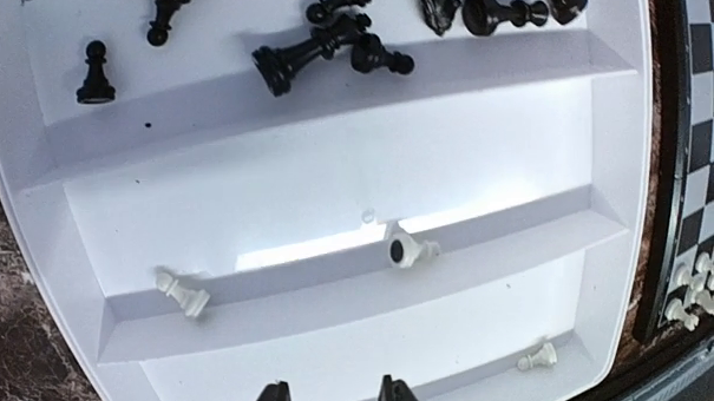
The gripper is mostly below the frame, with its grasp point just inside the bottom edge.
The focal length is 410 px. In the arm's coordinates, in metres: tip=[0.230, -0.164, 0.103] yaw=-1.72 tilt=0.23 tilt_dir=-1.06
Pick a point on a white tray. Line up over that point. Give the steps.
White tray: at (505, 152)
Going straight down, the gripper lands at: (297, 254)
Gap right in the image ~ 0.098 m
Gap up in the image ~ 0.042 m
Image right, in the arm's axes = (cos(yaw), sin(yaw)) = (cos(-1.72), sin(-1.72)) = (-0.149, -0.989)
Image up, in the arm's axes = (-sin(yaw), cos(yaw)) = (0.989, -0.149)
Move = gap right * image right + gap up * image up = 0.098 * (-0.149, -0.989) + 0.042 * (0.989, -0.149) = (0.027, -0.103) m
New position = tip + move = (0.230, -0.164) + (0.027, -0.103) = (0.257, -0.267) m
Distance to move = sqrt(0.027**2 + (-0.103)**2) = 0.106 m
Lined up to begin with (within 0.02 m)? 0.106 >= 0.02, so no
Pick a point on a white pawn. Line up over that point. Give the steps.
White pawn: at (190, 300)
Going straight down, the gripper lands at: (297, 254)
Gap right in the image ~ -0.049 m
Gap up in the image ~ -0.015 m
Image right, in the arm's axes = (cos(yaw), sin(yaw)) = (cos(-1.72), sin(-1.72)) = (-0.149, -0.989)
Image up, in the arm's axes = (-sin(yaw), cos(yaw)) = (0.989, -0.149)
Move = gap right * image right + gap up * image up = -0.049 * (-0.149, -0.989) + (-0.015) * (0.989, -0.149) = (-0.008, 0.051) m
New position = tip + move = (0.230, -0.164) + (-0.008, 0.051) = (0.222, -0.113) m
Distance to move = sqrt((-0.008)**2 + 0.051**2) = 0.052 m
Lined up to begin with (within 0.02 m)? 0.052 >= 0.02, so no
